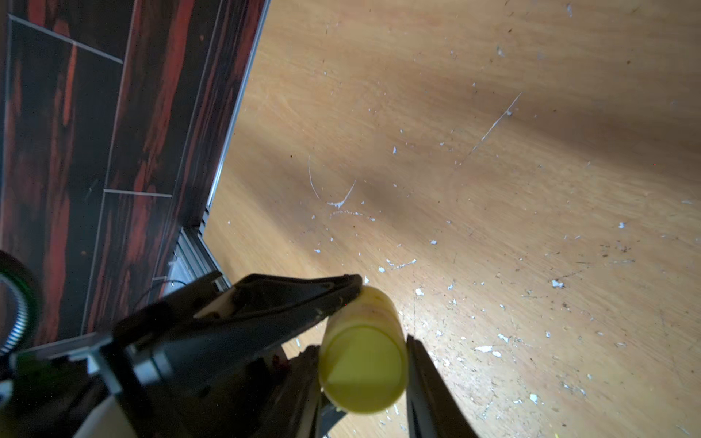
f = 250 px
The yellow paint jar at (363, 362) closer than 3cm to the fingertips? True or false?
true
